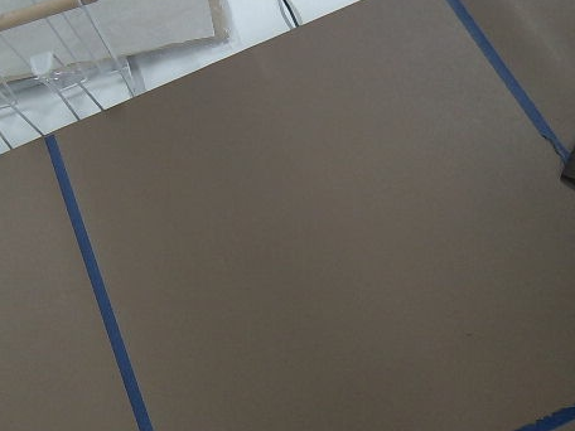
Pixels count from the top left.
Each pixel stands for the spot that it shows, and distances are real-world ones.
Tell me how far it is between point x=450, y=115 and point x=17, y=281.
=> It comes to 40.7 centimeters.
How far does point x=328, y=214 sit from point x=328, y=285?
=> The distance is about 6.2 centimeters.
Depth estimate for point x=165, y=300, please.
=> Approximately 48.5 centimeters.
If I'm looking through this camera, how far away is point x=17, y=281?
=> Depth: 49.7 centimeters.
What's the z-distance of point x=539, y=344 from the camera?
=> Its depth is about 45.5 centimeters.
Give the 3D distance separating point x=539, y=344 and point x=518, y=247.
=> 7.8 centimeters
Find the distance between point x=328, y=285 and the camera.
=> It's 48.1 centimeters away.
